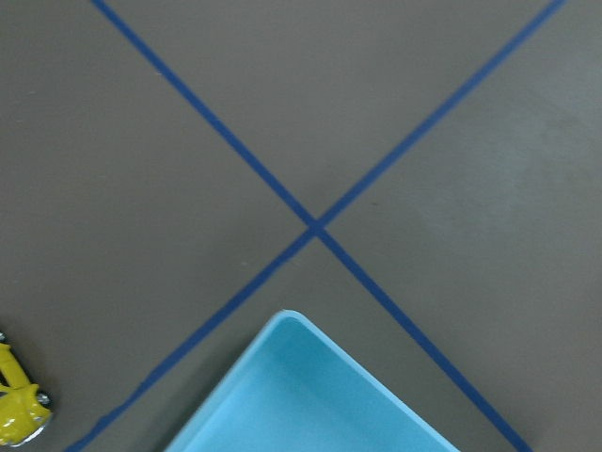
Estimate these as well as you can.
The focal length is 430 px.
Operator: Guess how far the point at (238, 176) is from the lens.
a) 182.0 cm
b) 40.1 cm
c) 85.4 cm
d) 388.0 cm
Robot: b
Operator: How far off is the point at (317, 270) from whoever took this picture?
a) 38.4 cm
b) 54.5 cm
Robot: a
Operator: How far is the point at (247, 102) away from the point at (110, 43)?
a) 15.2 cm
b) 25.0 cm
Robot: a
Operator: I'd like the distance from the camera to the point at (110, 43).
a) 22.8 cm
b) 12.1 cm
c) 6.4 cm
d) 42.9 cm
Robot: d
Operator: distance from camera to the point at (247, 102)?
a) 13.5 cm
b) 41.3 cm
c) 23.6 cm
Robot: b
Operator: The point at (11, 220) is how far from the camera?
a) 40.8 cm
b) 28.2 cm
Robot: a
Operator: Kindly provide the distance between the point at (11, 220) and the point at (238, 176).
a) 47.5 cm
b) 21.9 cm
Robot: b
